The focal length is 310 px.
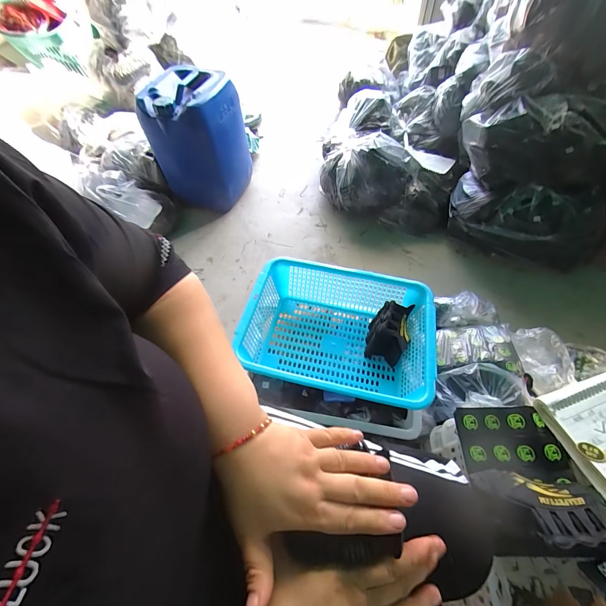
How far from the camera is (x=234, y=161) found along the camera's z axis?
1148 millimetres

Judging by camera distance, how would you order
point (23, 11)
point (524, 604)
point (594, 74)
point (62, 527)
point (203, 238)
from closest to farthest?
point (62, 527) → point (524, 604) → point (594, 74) → point (203, 238) → point (23, 11)

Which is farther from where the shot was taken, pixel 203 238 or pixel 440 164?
pixel 203 238

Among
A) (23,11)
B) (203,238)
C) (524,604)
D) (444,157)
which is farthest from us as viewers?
(23,11)

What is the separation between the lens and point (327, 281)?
2.404 feet

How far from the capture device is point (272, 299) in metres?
0.741

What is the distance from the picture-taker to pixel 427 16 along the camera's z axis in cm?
144.6

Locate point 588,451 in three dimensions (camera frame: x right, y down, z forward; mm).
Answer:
(419, 218, 452)

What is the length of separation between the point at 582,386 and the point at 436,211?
679mm

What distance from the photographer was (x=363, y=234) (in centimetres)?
113.4

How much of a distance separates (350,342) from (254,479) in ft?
1.650

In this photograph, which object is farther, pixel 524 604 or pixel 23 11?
pixel 23 11

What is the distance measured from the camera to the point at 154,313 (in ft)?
0.925

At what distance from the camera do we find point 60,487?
0.137 m

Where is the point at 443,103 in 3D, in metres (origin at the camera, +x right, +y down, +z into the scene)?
(0.472, -0.670, 1.035)

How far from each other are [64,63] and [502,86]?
6.599 feet

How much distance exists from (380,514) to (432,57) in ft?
5.098

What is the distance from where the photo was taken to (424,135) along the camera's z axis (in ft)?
3.705

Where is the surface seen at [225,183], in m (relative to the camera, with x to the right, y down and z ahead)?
(-0.296, -0.459, 1.178)

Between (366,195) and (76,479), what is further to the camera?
(366,195)

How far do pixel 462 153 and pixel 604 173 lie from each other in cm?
37.7

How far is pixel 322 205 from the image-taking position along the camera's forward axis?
1.238 metres

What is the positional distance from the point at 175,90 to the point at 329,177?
60.4 centimetres
